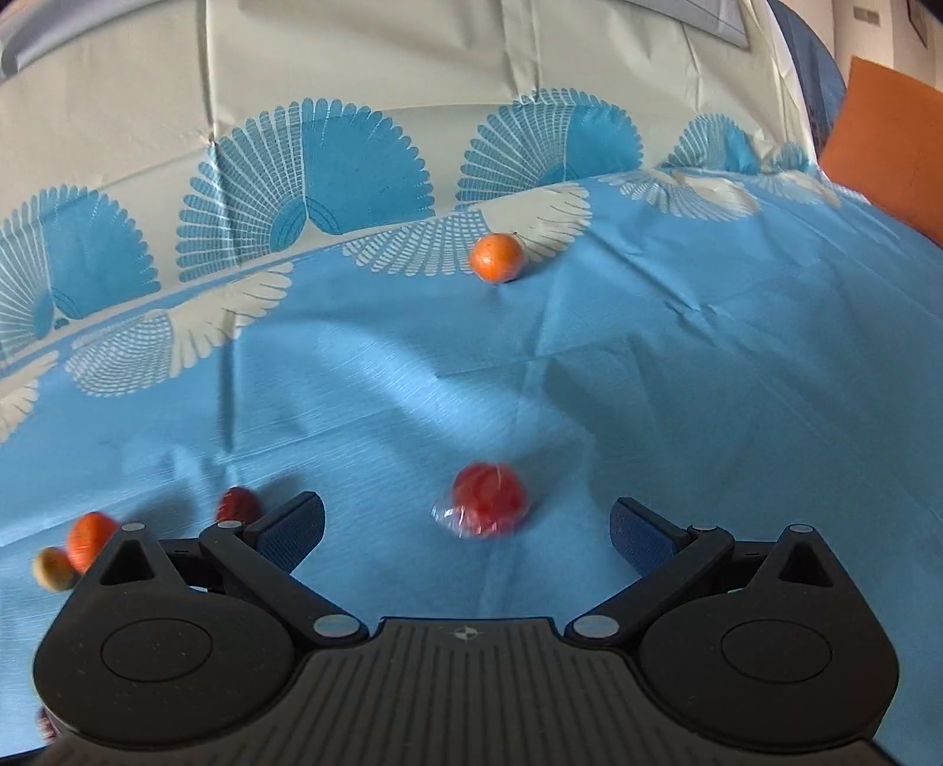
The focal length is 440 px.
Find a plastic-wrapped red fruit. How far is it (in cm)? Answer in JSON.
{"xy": [486, 504], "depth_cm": 16.0}
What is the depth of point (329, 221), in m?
0.396
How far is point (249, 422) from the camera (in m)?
0.227
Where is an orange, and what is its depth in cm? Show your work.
Pixel: (495, 259)
Endpoints: (470, 266), (522, 249)
Size in the image = √((522 − 470)² + (266 − 249)²) = 55 px
Physical size ≈ 4.0 cm
Depth = focal length × physical size ÷ size in the image = 440 × 4.0 ÷ 55 = 32.0 cm
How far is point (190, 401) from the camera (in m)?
0.245
